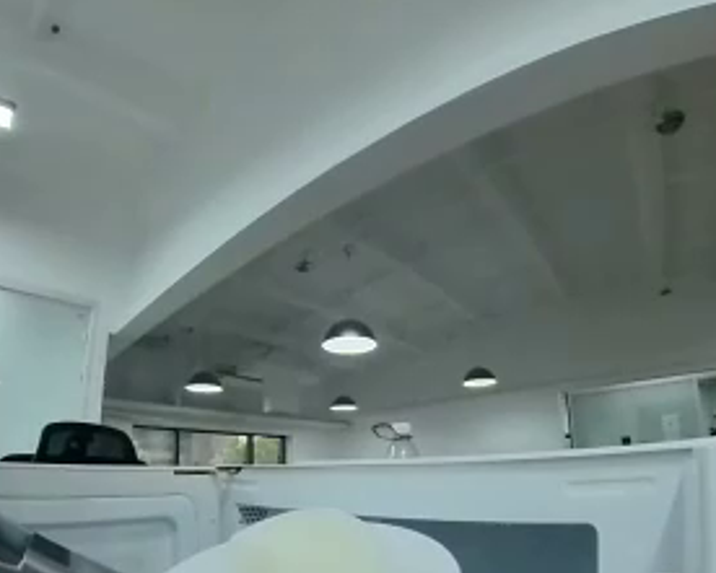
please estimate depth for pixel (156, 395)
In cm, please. 462.4 cm
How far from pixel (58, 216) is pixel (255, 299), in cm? 209.0 cm
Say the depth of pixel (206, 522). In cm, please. 26.7 cm
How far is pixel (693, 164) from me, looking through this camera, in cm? 254.2 cm
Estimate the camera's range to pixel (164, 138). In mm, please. 2822 mm
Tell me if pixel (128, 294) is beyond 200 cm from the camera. Yes
